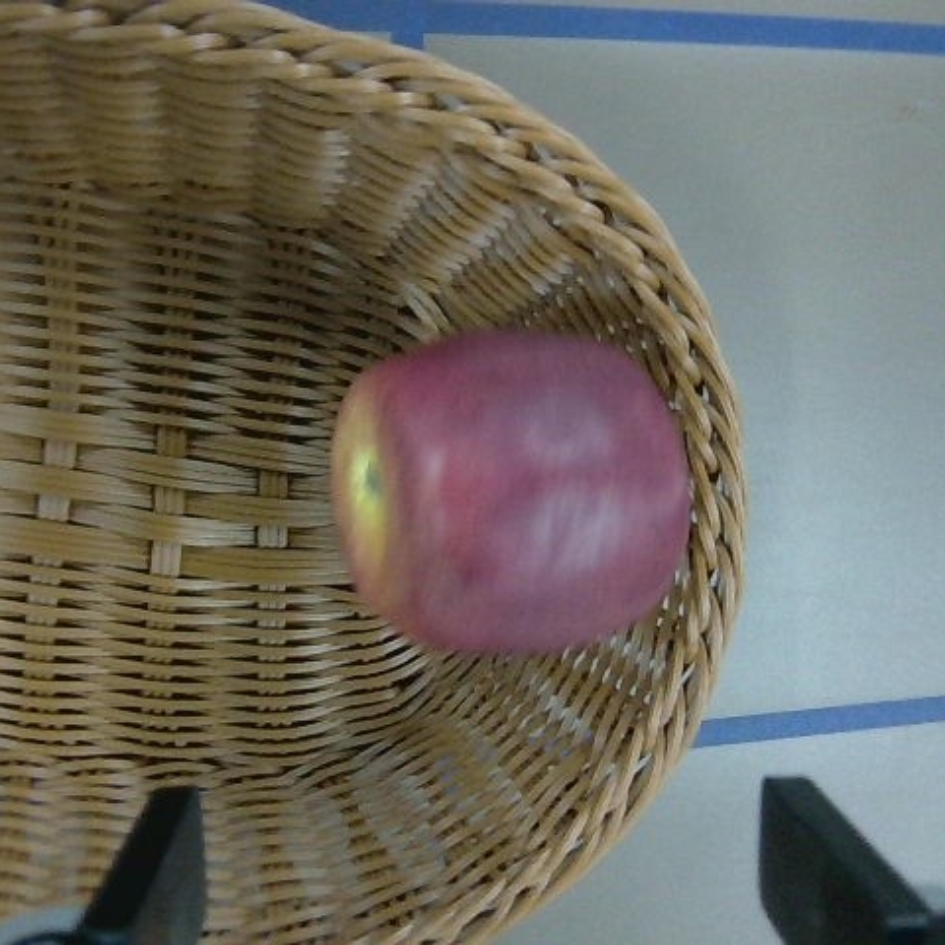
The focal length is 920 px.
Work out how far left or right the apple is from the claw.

Right by 1.3 centimetres.

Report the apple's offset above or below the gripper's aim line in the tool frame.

Up by 6.1 centimetres.

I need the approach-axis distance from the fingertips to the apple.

6.8 centimetres.

